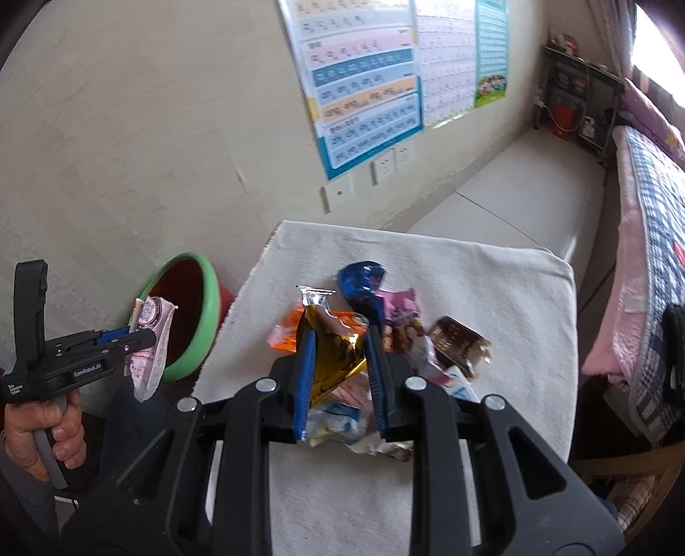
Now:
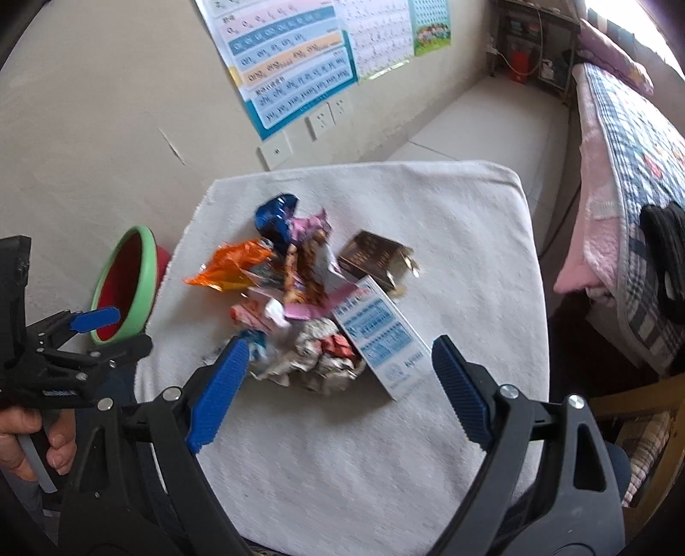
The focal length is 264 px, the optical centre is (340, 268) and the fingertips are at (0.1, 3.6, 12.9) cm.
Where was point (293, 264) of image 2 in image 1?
[389, 346]
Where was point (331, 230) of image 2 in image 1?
[419, 312]
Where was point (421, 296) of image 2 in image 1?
[488, 380]
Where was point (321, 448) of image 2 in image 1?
[389, 502]
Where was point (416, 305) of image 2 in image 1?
[483, 387]
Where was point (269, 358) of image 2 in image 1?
[360, 430]
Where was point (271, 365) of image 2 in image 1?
[363, 438]
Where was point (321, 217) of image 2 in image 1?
[411, 298]
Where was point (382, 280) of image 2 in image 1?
[462, 367]
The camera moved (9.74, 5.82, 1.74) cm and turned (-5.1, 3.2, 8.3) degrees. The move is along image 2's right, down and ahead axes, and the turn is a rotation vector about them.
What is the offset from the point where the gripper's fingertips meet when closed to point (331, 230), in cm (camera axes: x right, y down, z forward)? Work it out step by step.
In image 1: (419, 312)
Lens distortion: small
With the camera's turn undone = (419, 312) rotated by (5.1, -3.2, -8.3) degrees = (406, 277)
Disparity in x = 406 - 331 = 75 px
Pixels from centre = 406 - 340 = 66 px
Depth = (focal length · move right - pixels from centre · move ahead) / disparity = (264 · 9.74 - 66 · 1.74) / 75 = (2571.36 - 114.84) / 75 = 2456.52 / 75 = 32.8 cm
Right of the camera = (x - centre x) · depth / focal length = (331 - 340) · 32.8 / 264 = -1.1 cm
Down from the camera = (y - centre y) · depth / focal length = (230 - 268) · 32.8 / 264 = -4.7 cm
Offset = (right, down, depth) - fingertips = (-1.1, -4.7, 32.8) - (0.1, 3.6, 12.9) = (-1.2, -8.3, 19.9) cm
Would the fingertips close on that exact spot? no
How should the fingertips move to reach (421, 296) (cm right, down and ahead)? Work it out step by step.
In image 1: (488, 380)
Lens distortion: too large to triangulate
Estimated depth ≈ 27.2 cm
Right of the camera ≈ 8.7 cm
Down from the camera ≈ 3.0 cm
Offset = (right, down, depth) - fingertips = (8.7, 3.0, 27.2) - (0.1, 3.6, 12.9) = (8.6, -0.6, 14.3) cm
Would the fingertips close on that exact spot? no
